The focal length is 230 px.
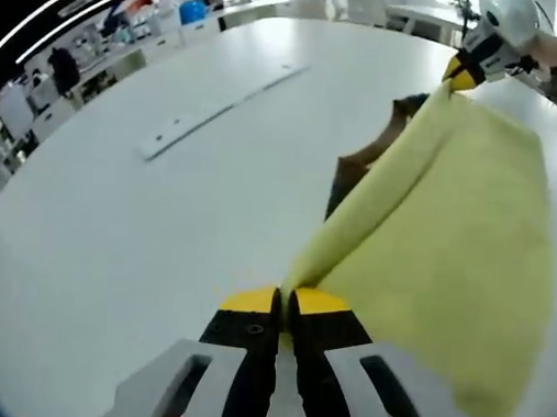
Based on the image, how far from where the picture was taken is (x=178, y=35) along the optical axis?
5.044ft

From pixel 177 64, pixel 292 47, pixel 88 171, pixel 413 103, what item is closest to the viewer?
pixel 413 103

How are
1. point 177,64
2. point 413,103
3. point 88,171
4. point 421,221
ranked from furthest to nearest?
point 177,64, point 88,171, point 413,103, point 421,221

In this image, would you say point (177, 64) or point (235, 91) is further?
point (177, 64)

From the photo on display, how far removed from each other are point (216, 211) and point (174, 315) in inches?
3.39

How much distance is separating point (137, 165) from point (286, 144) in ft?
0.575

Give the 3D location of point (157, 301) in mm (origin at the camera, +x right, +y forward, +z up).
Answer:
(-84, 139, -66)

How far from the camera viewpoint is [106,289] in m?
0.146

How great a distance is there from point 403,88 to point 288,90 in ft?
0.544

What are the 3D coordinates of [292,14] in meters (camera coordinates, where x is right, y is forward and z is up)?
(0.169, 2.177, 2.413)

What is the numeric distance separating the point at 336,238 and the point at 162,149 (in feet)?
0.735

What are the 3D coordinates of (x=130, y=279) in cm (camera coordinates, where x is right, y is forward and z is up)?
(-11.6, 15.0, -5.8)

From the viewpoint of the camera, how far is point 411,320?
98 mm

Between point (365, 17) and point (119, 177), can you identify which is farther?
point (365, 17)

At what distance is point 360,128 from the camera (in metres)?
0.215

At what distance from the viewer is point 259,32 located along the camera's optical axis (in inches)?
22.96

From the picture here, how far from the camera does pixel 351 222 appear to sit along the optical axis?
5.18 inches

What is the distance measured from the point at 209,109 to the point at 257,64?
0.564ft

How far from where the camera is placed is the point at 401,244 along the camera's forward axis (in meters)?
0.123

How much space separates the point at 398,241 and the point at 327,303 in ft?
0.203

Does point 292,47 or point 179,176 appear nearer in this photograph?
point 179,176

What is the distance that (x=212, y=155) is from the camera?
0.731 ft

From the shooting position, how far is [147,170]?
0.226m
